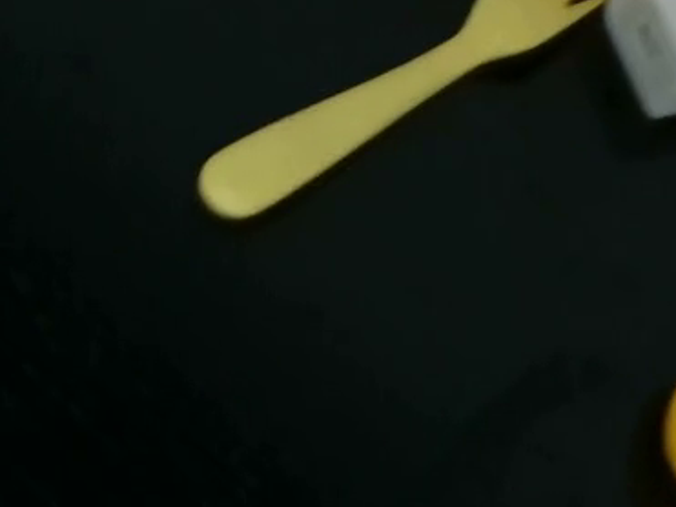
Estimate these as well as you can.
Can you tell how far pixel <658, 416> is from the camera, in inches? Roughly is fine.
13 inches.
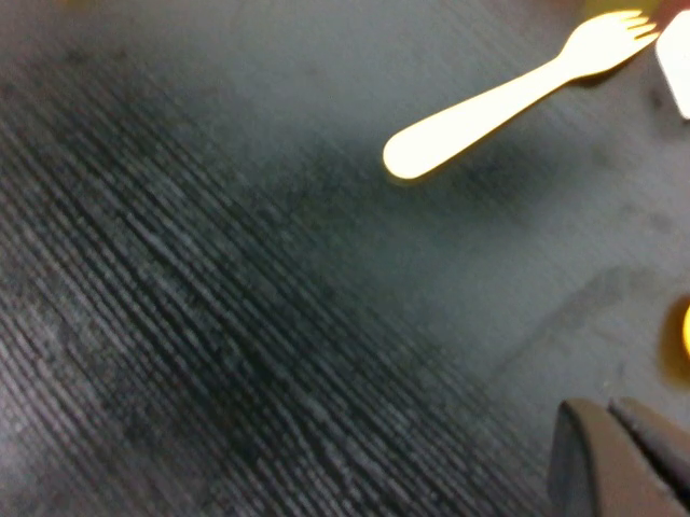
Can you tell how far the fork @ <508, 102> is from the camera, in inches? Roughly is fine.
13 inches.
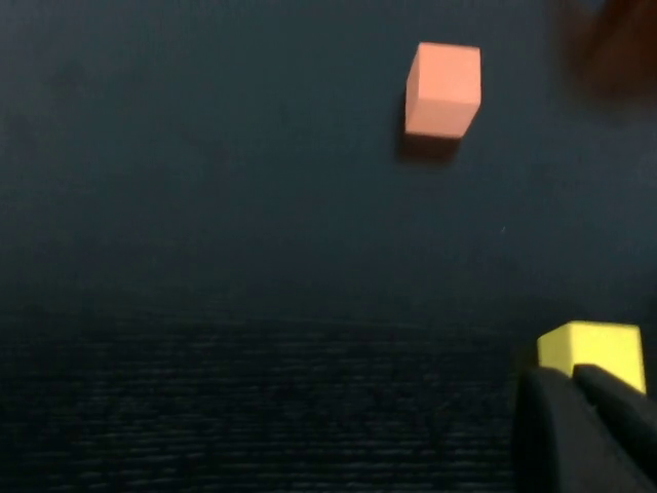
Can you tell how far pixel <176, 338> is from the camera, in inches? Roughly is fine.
13 inches.
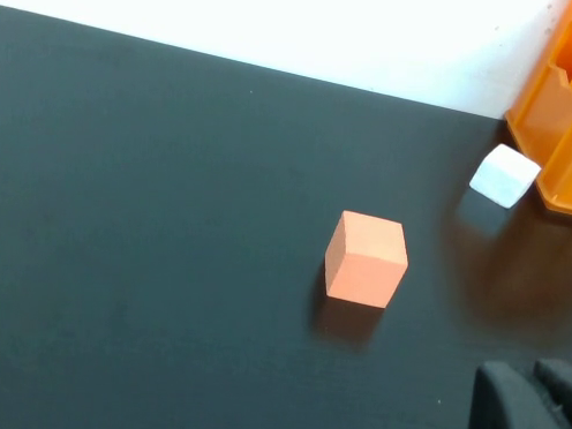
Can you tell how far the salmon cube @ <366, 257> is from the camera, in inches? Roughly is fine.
16 inches.
